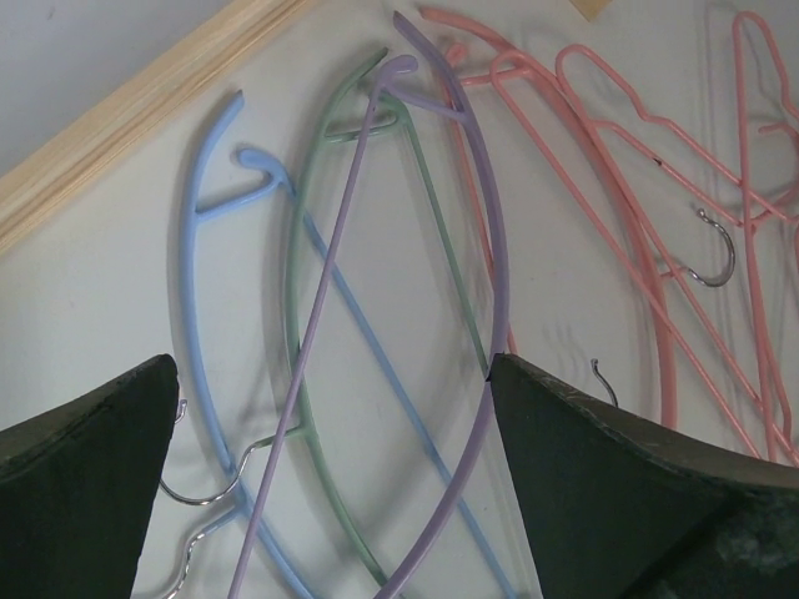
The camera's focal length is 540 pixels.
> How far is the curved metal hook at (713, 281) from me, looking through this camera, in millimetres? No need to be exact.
381 millimeters.
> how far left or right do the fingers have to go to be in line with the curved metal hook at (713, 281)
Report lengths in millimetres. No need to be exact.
270 millimeters to the right.
